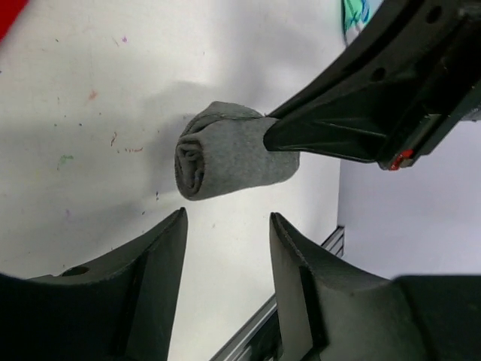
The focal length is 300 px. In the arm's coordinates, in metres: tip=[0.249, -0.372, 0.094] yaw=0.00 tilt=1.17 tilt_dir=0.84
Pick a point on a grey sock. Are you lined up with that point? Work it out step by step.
Grey sock: pixel (222, 158)
Spot straight below the gripper: (127, 200)
Error right in the image: about 0.010 m
Error up in the image: about 0.029 m
Image right, in the arm's axes = (cos(yaw), sin(yaw)) = (cos(0.00), sin(0.00)) = (1.000, 0.000)
Image up, in the arm's axes = (-sin(yaw), cos(yaw)) = (0.000, 1.000)
Move = error right * image right + error up * image up = 0.010 * (1.000, 0.000) + 0.029 * (0.000, 1.000) = (0.010, 0.029) m
Target = tip + move = (0.249, -0.372) + (0.010, 0.029) = (0.259, -0.343) m
Distance to move = sqrt(0.010^2 + 0.029^2) = 0.031 m
Lined up (within 0.02 m)? 0.031 >= 0.02, so no
